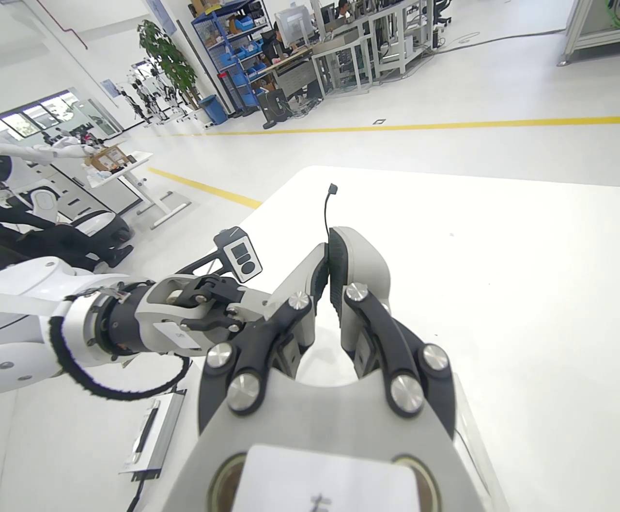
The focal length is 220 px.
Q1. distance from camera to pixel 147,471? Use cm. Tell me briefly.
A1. The camera is separated from pixel 147,471 by 83.5 centimetres.

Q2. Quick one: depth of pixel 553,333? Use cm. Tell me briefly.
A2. From the viewpoint of this photo, pixel 553,333 is 25.1 centimetres away.

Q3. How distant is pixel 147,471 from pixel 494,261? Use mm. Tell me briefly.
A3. Taking depth into account, pixel 494,261 and pixel 147,471 are 1391 millimetres apart.

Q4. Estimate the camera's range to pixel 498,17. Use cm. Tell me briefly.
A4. From the viewpoint of this photo, pixel 498,17 is 365.9 centimetres away.

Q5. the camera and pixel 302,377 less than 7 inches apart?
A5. no

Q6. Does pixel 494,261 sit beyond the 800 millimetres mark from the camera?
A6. no

